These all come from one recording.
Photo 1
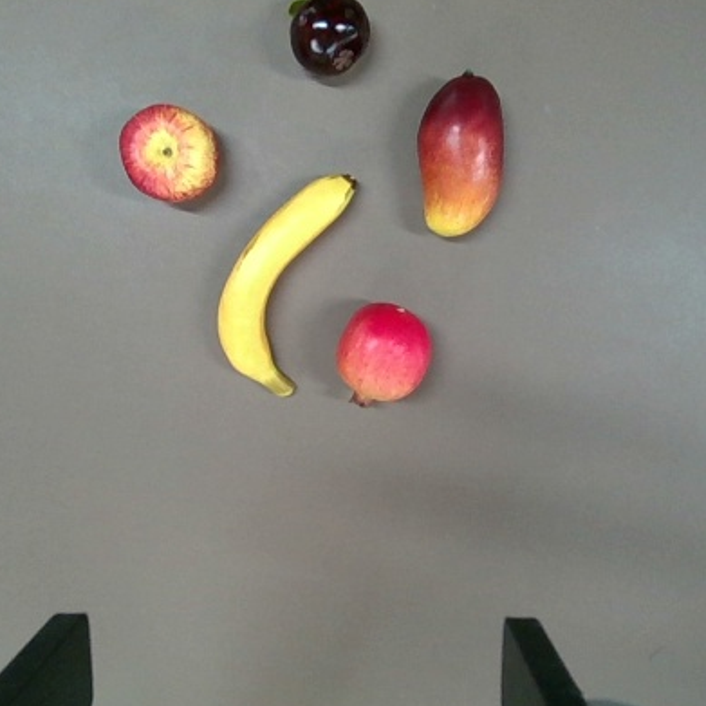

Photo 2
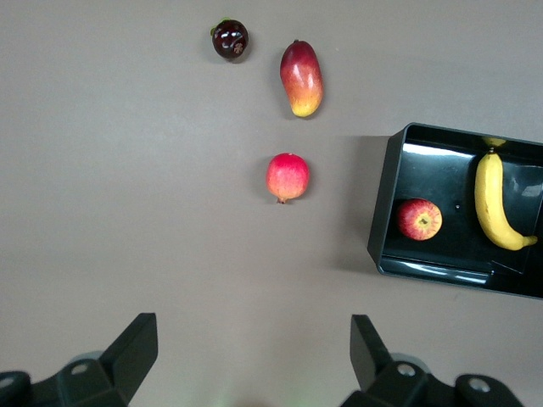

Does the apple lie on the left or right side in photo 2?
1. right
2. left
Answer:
1. right
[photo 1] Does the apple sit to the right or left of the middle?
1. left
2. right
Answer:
1. left
